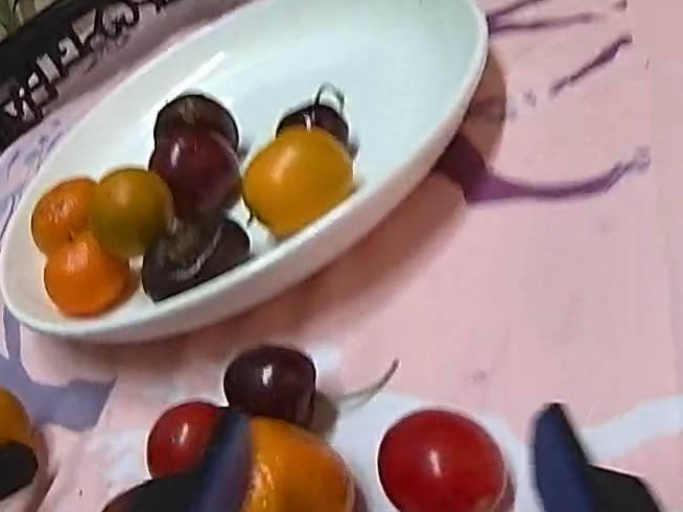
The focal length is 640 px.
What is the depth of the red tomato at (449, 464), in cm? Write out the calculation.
True size ≈ 2.7 cm
Endpoints: (399, 510), (485, 431)
Apparent size = √((485 − 399)² + (510 − 431)²) = 117 px
Depth = focal length × true size / apparent size = 640 × 2.7 / 117 = 14.8 cm
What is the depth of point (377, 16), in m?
0.330
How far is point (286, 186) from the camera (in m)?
0.219
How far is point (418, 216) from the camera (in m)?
0.234
